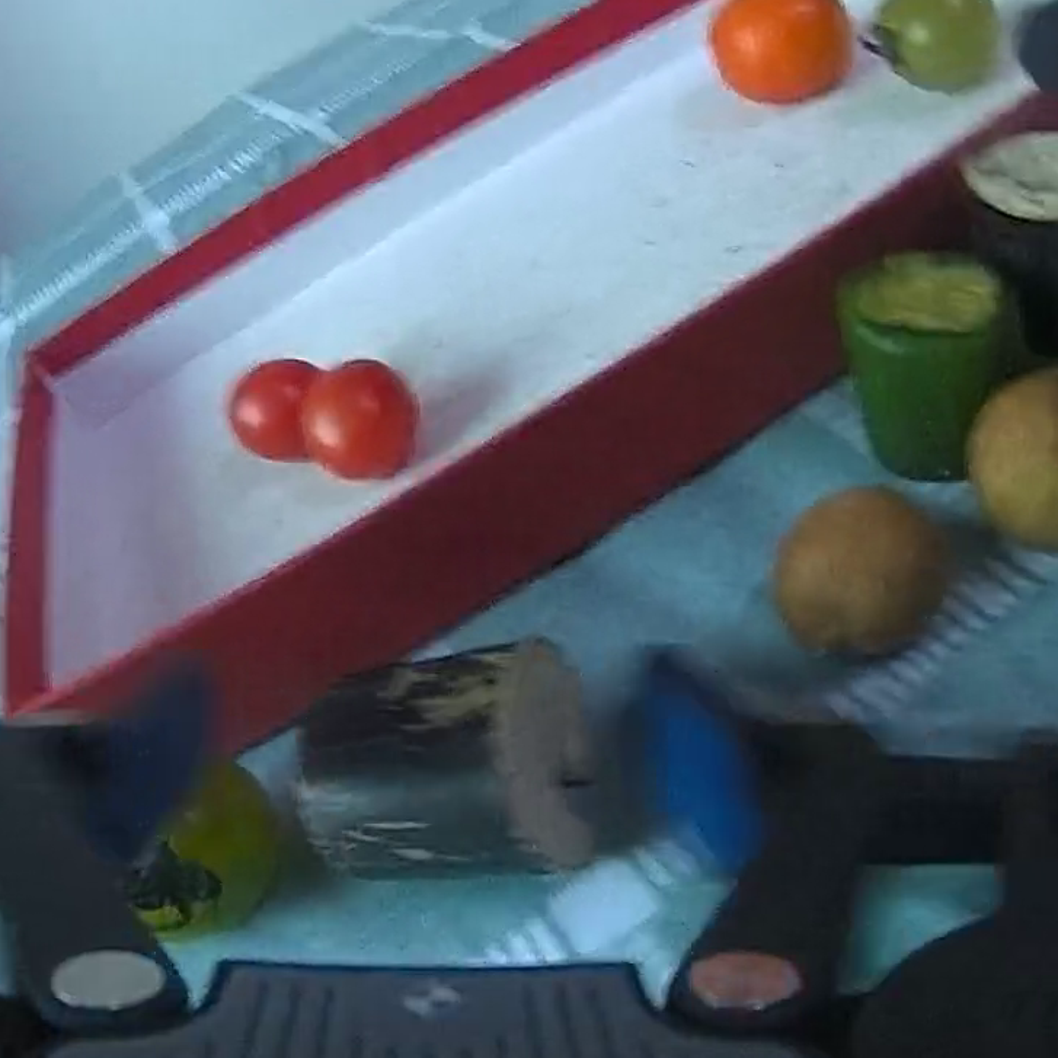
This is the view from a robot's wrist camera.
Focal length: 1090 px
Operator: Leaving out the nearer of the green tomato at 939,26 and the dark cut cylinder at 430,769 to the camera, is the dark cut cylinder at 430,769 the one left?
1) no 2) yes
Robot: 1)
Operator: Which way do you tap the green tomato at 939,26, left or right in this view, to close the gap between it and the dark cut cylinder at 430,769?
1) right 2) left
Robot: 2)
Operator: Would pushing the dark cut cylinder at 430,769 to the right, as seen from the camera, move it toward the green tomato at 939,26?
1) yes 2) no
Robot: 1)
Operator: If you crop this photo from the bottom edge upward, is the green tomato at 939,26 the last of the two to be cut away, compared with the dark cut cylinder at 430,769?
1) yes 2) no
Robot: 1)
